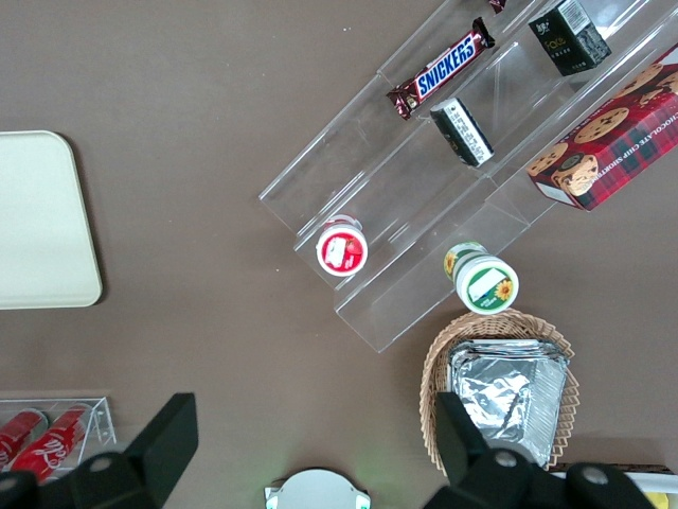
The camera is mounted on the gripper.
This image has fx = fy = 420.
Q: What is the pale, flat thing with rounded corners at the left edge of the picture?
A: A tray or board
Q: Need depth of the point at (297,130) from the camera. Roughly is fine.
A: 55cm
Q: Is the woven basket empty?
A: No, it isn't.
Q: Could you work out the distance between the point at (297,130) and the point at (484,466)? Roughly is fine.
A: 51cm
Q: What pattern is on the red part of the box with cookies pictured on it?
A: Plaid
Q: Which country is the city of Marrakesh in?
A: Morocco
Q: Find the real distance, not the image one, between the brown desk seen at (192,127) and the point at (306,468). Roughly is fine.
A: 56cm
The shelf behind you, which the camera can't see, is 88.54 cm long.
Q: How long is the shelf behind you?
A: The shelf behind me is 88.54 cm long.
